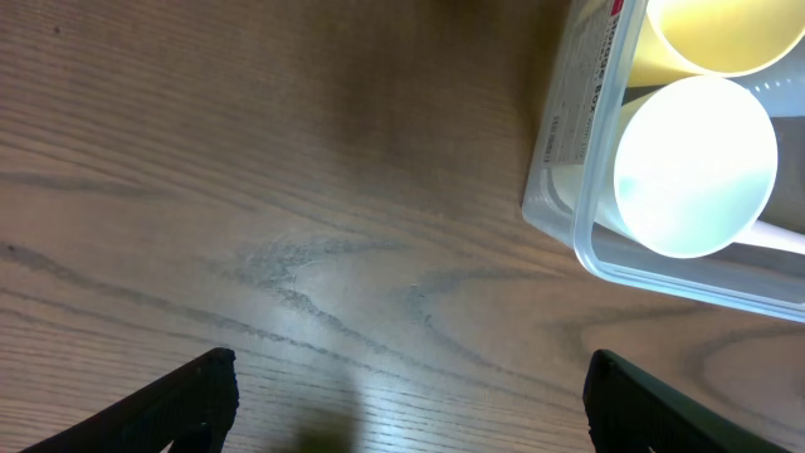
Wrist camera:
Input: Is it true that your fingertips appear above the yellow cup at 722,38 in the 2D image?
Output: no
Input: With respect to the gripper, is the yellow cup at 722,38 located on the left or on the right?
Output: right
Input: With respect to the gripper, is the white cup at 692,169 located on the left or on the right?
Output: right
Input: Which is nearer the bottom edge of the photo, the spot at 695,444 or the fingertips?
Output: the spot at 695,444
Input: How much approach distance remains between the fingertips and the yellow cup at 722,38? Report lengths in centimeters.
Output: 14 centimeters
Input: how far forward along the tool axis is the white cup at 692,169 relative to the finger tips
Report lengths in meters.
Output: 0.11 meters
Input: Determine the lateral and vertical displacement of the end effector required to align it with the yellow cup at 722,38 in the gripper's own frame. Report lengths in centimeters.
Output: 15 centimeters right / 7 centimeters up
